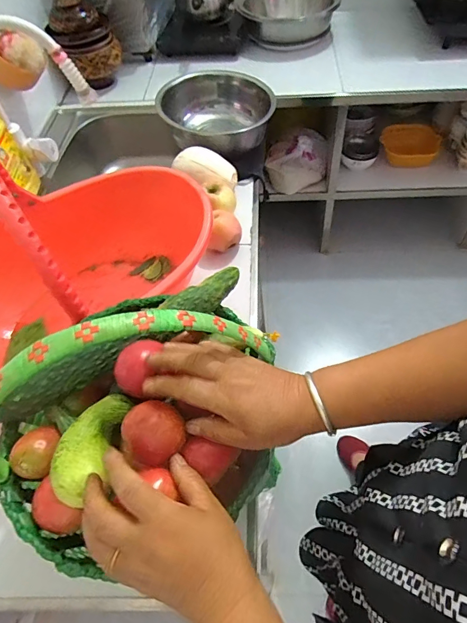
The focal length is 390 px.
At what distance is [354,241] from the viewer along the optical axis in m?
1.677

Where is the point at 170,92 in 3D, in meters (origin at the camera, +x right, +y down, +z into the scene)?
(-0.159, -0.569, 1.013)

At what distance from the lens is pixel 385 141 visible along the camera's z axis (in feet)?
4.922

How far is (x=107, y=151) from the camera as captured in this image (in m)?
1.264

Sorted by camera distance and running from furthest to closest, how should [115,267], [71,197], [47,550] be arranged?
1. [115,267]
2. [71,197]
3. [47,550]

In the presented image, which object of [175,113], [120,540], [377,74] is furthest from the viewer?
[377,74]

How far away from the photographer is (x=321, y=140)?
1.424 m

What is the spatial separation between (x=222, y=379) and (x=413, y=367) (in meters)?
0.164

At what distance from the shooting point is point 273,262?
1752 millimetres

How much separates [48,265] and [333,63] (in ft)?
4.207

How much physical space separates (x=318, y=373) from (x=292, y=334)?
108.7 cm

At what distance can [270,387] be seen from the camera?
0.346 metres

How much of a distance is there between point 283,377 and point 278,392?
24 mm

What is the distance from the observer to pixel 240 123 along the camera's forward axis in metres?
1.073

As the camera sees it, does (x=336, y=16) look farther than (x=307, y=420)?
Yes

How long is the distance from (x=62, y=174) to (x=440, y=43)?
4.202 ft

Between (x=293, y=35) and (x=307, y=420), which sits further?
(x=293, y=35)

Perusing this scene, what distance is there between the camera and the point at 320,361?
1395mm

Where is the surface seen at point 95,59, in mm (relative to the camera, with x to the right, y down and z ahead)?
(-404, -753, 1178)

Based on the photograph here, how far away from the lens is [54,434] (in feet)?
1.398

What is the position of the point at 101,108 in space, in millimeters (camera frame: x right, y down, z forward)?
(-391, -615, 1198)

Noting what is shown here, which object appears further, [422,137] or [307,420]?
[422,137]

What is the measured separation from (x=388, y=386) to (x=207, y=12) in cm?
154.5
